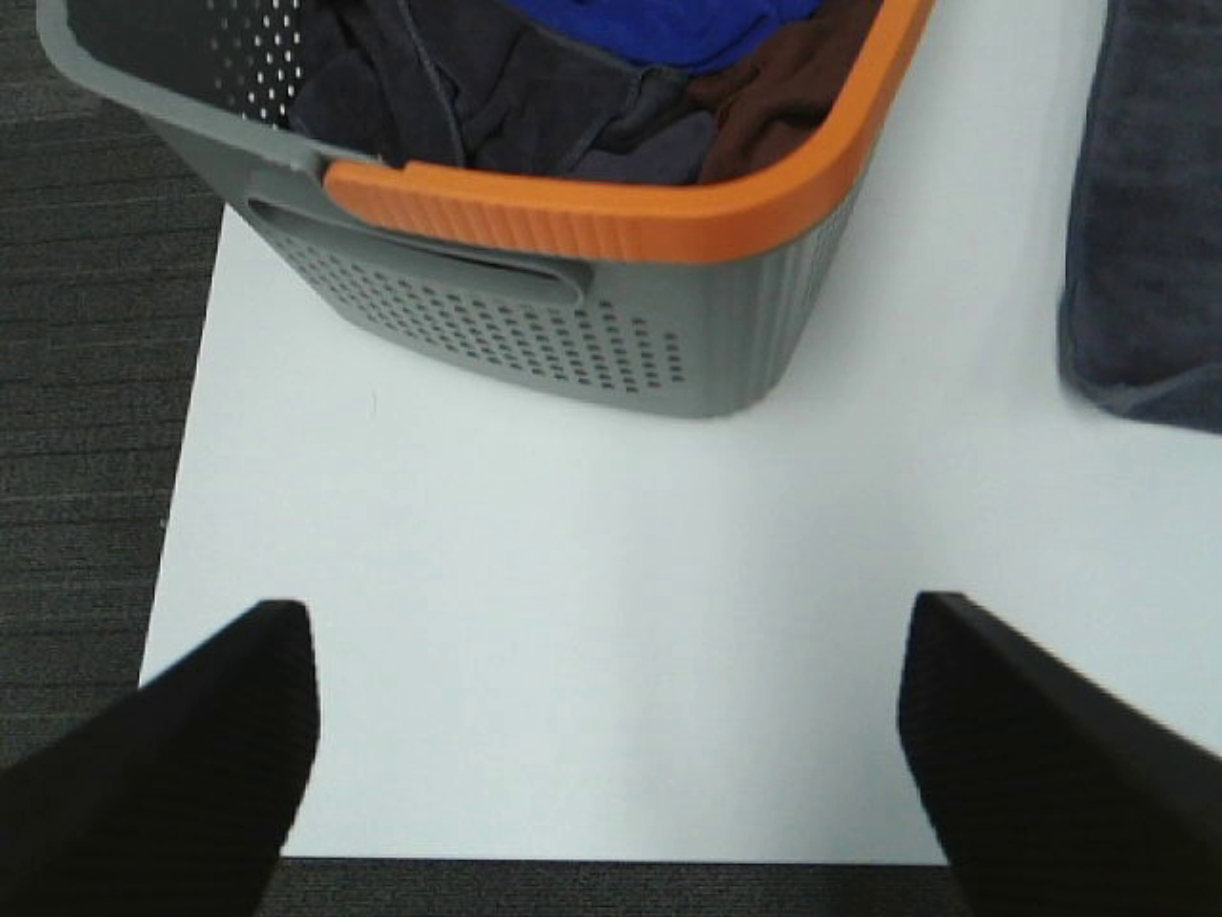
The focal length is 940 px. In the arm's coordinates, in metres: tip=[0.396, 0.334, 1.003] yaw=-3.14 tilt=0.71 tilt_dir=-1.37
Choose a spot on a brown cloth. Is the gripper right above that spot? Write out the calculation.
Brown cloth: at (774, 96)
Going straight down, the gripper lands at: (702, 716)
Gap right in the image ≈ 0.036 m
Gap up in the image ≈ 0.230 m
Image right, in the arm's axes = (cos(yaw), sin(yaw)) = (cos(-3.14), sin(-3.14)) = (-1.000, -0.002)
Image up, in the arm's axes = (-sin(yaw), cos(yaw)) = (0.002, -1.000)
Move = gap right × image right + gap up × image up = 0.036 × (-1.000, -0.002) + 0.230 × (0.002, -1.000) = (-0.036, -0.230) m
Goal = tip + move = (0.396, 0.334) + (-0.036, -0.230) = (0.360, 0.104) m
Distance to move = √((-0.036)² + (-0.230)²) = 0.233 m
Lined up (within 0.02 m)? 0.233 ≥ 0.02, so no
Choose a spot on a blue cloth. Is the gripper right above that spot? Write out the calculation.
Blue cloth: at (697, 37)
Going straight down, the gripper lands at: (702, 716)
Gap right in the image ≈ 0.005 m
Gap up in the image ≈ 0.308 m
Image right, in the arm's axes = (cos(yaw), sin(yaw)) = (cos(-3.14), sin(-3.14)) = (-1.000, -0.002)
Image up, in the arm's axes = (-sin(yaw), cos(yaw)) = (0.002, -1.000)
Move = gap right × image right + gap up × image up = 0.005 × (-1.000, -0.002) + 0.308 × (0.002, -1.000) = (-0.004, -0.308) m
Goal = tip + move = (0.396, 0.334) + (-0.004, -0.308) = (0.392, 0.026) m
Distance to move = √((-0.004)² + (-0.308)²) = 0.308 m
Lined up (within 0.02 m)? 0.308 ≥ 0.02, so no
